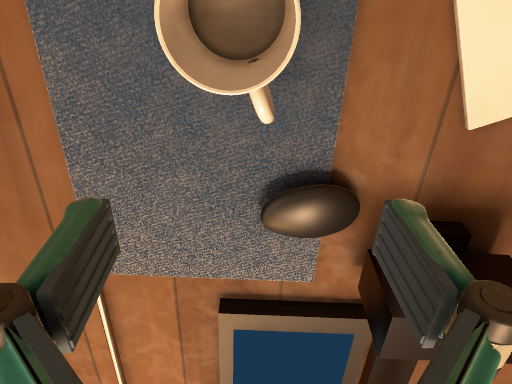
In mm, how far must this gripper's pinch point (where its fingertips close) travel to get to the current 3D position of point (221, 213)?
281

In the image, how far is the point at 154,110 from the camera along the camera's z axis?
13.91 inches

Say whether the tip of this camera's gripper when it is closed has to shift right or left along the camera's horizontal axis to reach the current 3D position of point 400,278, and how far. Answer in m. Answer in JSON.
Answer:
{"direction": "right", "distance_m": 0.049}

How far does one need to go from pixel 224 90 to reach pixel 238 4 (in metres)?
0.100

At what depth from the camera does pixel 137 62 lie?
1.084 feet

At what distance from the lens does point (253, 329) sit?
1.593 feet

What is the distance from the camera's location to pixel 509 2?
298mm

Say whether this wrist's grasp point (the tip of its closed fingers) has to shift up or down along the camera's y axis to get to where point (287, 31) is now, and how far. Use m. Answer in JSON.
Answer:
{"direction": "up", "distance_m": 0.129}

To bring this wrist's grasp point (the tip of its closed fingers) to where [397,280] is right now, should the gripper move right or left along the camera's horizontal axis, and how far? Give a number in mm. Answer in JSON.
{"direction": "right", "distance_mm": 50}

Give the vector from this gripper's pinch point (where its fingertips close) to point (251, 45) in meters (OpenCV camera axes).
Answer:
(-0.001, -0.139, 0.180)

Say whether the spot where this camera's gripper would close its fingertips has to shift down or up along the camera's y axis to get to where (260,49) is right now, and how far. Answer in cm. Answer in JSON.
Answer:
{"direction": "up", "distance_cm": 13.6}

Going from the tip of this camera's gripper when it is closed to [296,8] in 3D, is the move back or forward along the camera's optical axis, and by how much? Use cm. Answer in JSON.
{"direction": "forward", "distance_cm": 8.4}

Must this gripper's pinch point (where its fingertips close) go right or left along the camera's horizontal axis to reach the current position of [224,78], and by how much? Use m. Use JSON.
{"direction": "left", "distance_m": 0.021}

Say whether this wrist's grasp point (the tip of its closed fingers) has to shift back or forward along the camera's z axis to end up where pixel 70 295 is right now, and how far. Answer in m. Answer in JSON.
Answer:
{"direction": "back", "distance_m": 0.037}

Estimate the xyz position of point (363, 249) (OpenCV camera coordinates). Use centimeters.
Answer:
(13.1, 7.0, 44.5)

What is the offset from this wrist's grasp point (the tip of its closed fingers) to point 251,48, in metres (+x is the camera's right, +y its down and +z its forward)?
(-0.001, -0.136, 0.181)

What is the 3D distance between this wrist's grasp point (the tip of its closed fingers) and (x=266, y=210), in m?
0.248

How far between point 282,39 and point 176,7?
8.1 cm

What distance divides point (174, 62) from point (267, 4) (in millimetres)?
112

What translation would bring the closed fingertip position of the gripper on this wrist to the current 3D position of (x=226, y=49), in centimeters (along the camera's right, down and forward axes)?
(-2.3, -13.6, 18.2)
